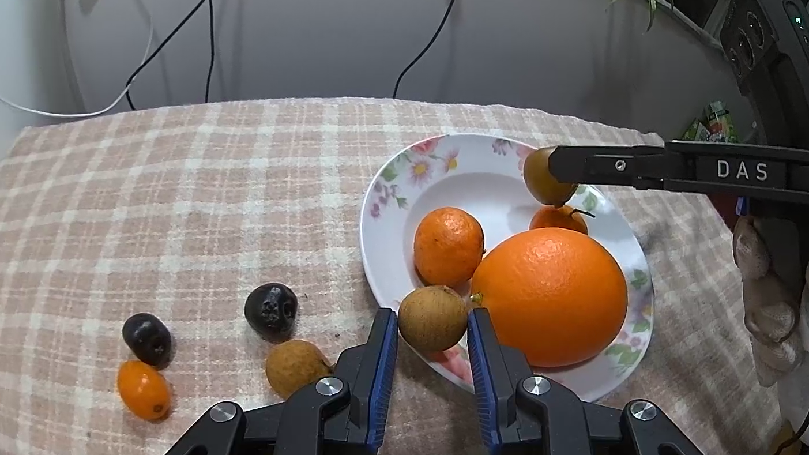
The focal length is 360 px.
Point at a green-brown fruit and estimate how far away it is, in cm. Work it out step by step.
Position in the image: (543, 186)
Opposite edges: (531, 152), (563, 204)
Span in the image = √((563 - 531)² + (204 - 152)²) = 61 px
Physical span ≈ 3.3 cm
Distance from the camera = focal length × physical span / span in the image = 360 × 3.3 / 61 = 19.5 cm
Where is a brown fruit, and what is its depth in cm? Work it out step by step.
Position in the image: (431, 314)
Opposite edges: (398, 319), (466, 319)
Span in the image = 466 - 398 = 68 px
Physical span ≈ 2.3 cm
Distance from the camera = focal length × physical span / span in the image = 360 × 2.3 / 68 = 12.2 cm
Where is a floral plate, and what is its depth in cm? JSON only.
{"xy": [473, 173], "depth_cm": 22.9}
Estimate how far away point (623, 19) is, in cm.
43.1
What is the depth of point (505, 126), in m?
0.321
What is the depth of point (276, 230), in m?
0.186
